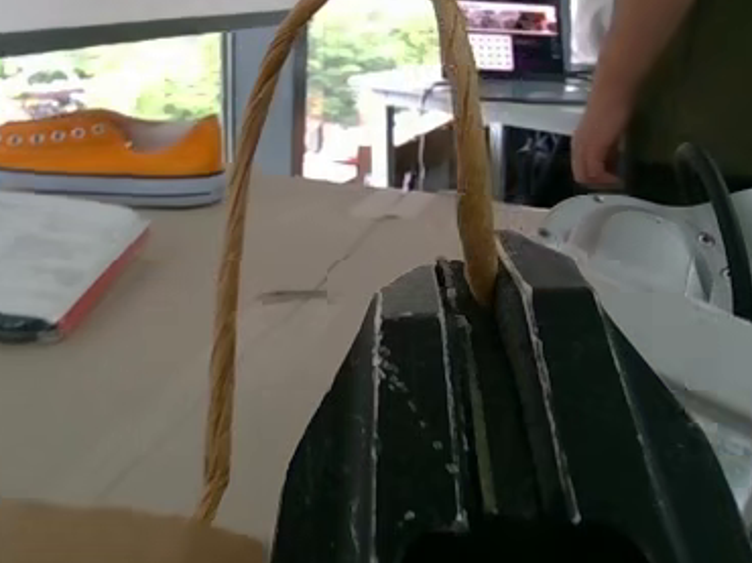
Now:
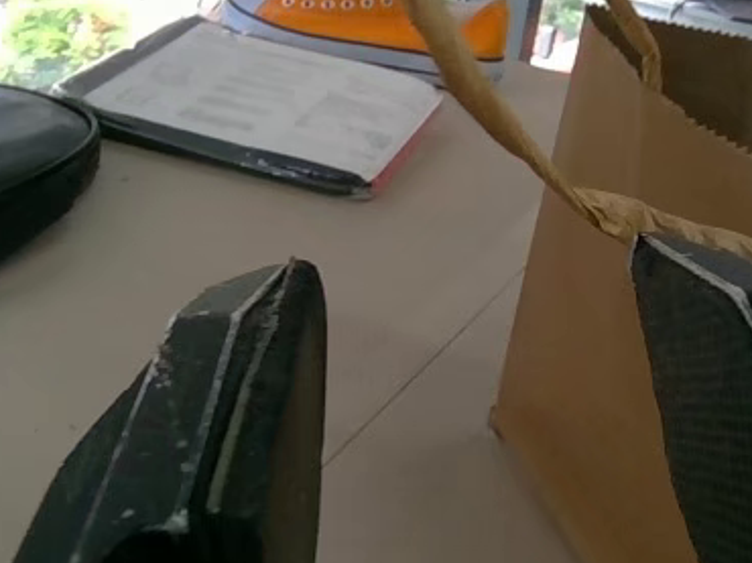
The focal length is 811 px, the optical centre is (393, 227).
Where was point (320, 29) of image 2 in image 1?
[28, 164]
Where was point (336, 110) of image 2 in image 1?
[25, 252]
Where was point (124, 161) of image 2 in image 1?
out of view
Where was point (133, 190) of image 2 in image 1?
out of view
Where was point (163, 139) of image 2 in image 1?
out of view
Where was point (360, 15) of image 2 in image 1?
[72, 145]
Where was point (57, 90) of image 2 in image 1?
out of view
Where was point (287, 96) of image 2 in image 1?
out of view
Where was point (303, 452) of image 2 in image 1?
on the gripper
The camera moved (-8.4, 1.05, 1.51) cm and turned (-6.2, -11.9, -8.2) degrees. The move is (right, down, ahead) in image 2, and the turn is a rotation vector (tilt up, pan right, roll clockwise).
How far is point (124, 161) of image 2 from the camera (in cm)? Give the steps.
Match in image 1: out of view, so can't triangulate
Estimated depth ~ 50.0 cm
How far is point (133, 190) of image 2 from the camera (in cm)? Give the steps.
Match in image 1: out of view, so can't triangulate
Estimated depth ~ 46.6 cm
